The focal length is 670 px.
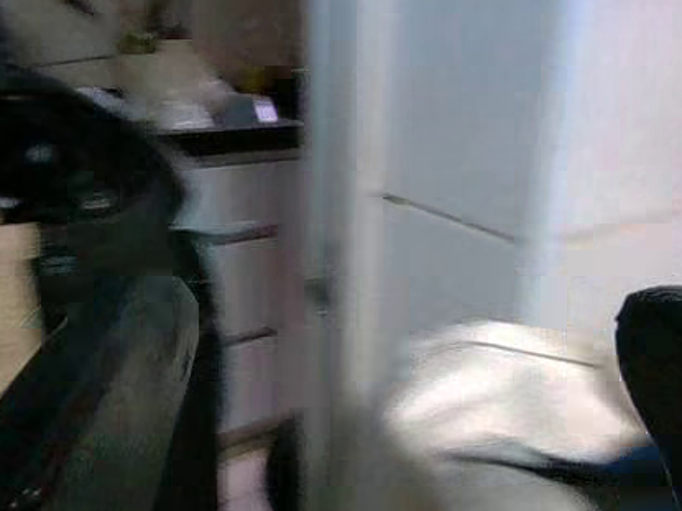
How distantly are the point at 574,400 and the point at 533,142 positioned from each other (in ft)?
0.387

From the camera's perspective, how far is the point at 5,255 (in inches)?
14.68

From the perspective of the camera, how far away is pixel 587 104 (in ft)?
1.009

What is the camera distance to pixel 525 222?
318 mm

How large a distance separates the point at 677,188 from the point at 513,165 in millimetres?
130

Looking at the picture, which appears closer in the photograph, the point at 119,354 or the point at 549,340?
the point at 119,354

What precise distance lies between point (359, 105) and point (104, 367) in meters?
0.339

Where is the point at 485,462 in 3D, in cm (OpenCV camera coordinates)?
(5.1, 7.3, 23.7)

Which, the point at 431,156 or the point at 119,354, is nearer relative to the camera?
the point at 119,354

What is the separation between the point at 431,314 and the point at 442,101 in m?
0.121

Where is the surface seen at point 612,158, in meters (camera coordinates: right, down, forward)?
(0.137, -0.049, 0.332)

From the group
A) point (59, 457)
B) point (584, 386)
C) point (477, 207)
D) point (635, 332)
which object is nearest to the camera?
point (59, 457)

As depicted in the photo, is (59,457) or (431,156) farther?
(431,156)

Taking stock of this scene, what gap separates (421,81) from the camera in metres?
0.359

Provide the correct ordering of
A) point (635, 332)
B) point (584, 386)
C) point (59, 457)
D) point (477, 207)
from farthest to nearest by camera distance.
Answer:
point (477, 207) > point (584, 386) > point (635, 332) > point (59, 457)

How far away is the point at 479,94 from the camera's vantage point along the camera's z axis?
327mm

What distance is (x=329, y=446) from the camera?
49.1 centimetres

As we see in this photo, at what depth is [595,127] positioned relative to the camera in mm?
317

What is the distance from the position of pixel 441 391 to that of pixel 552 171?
0.115 m

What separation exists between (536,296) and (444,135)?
9.6 centimetres

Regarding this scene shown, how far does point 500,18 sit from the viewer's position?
310 millimetres

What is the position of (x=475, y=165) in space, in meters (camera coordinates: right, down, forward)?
(0.068, -0.046, 0.337)

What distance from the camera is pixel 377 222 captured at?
410 mm
